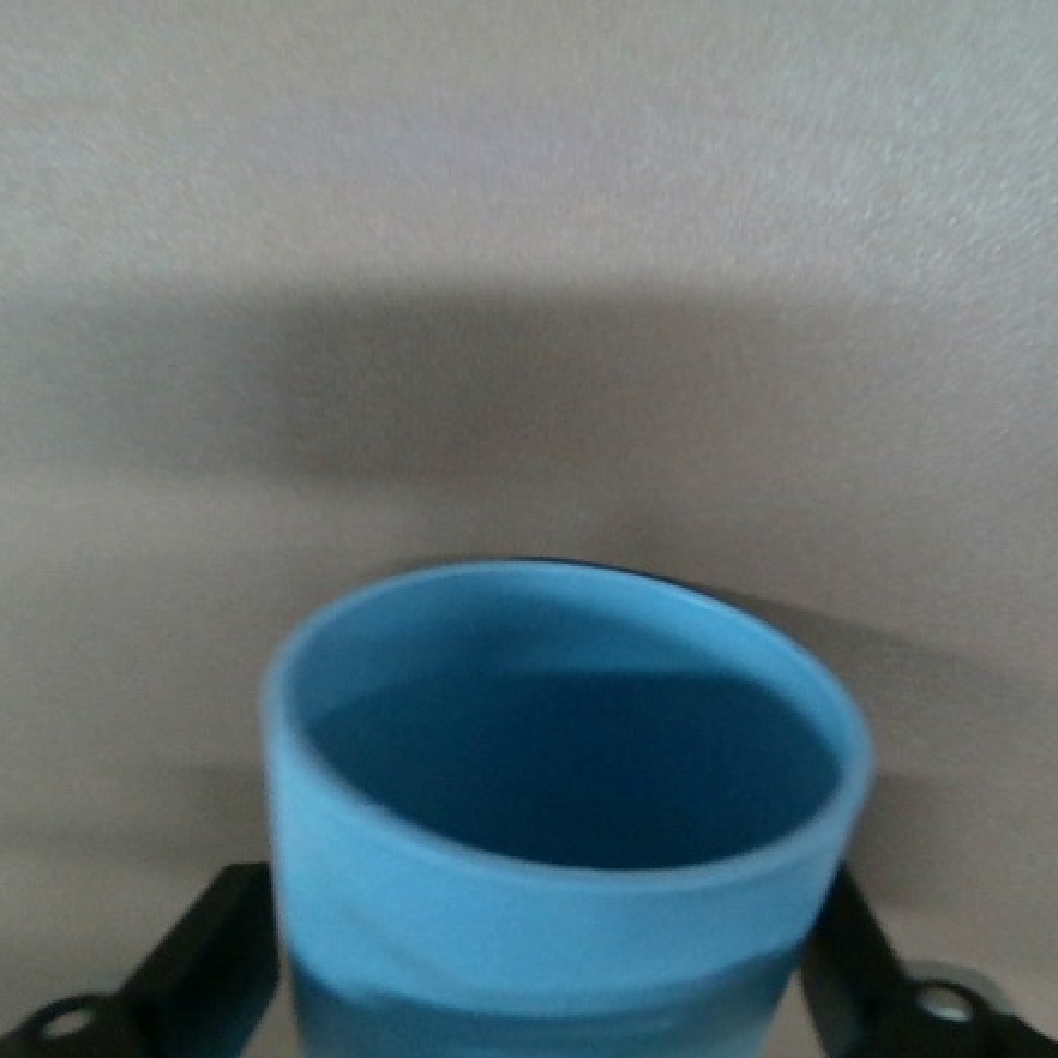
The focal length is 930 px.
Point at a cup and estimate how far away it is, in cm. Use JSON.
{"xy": [572, 790], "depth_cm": 16.6}
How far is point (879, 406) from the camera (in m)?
0.146
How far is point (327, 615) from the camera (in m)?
0.141
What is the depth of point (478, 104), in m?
0.141
